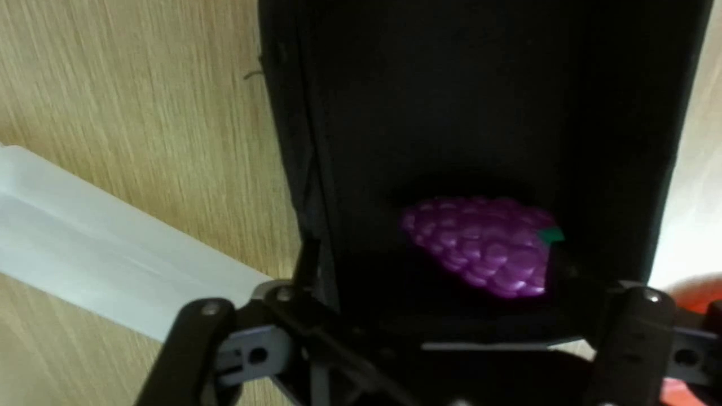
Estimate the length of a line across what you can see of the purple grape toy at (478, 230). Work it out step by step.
True size ≈ 4.2 cm
Opposite edges: (465, 283), (487, 198)
Size in the image = √((487 - 465)² + (283 - 198)²) = 88 px
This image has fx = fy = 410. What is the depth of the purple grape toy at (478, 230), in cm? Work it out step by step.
Distance from the camera = focal length · true size / size in the image = 410 · 4.2 / 88 = 19.6 cm
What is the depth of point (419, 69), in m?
0.193
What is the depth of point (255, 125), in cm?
20.4
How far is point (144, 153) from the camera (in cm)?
20.7
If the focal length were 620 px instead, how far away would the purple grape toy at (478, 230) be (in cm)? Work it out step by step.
Distance from the camera = focal length · true size / size in the image = 620 · 4.2 / 88 = 29.6 cm
